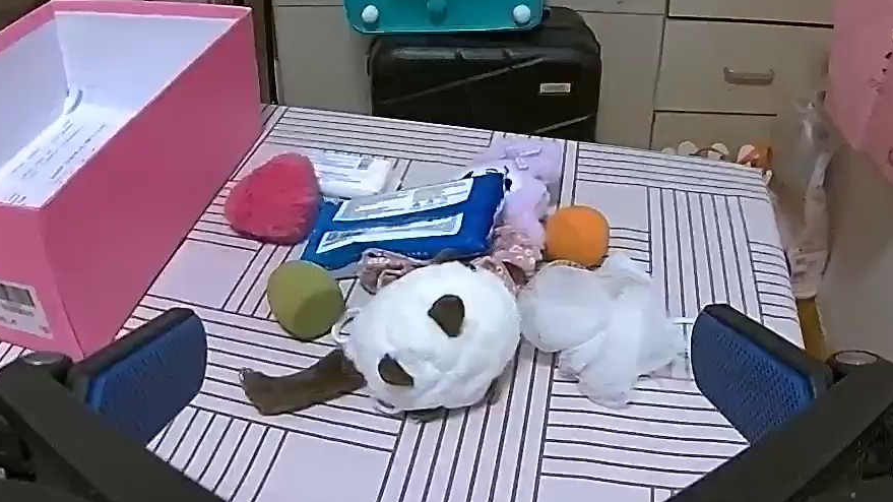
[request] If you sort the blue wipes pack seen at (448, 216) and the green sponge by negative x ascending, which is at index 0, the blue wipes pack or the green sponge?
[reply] the blue wipes pack
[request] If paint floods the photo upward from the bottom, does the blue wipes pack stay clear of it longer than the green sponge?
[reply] yes
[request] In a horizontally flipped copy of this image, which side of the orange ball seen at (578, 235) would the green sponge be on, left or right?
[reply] right
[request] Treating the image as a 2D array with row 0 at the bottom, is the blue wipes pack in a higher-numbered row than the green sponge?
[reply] yes
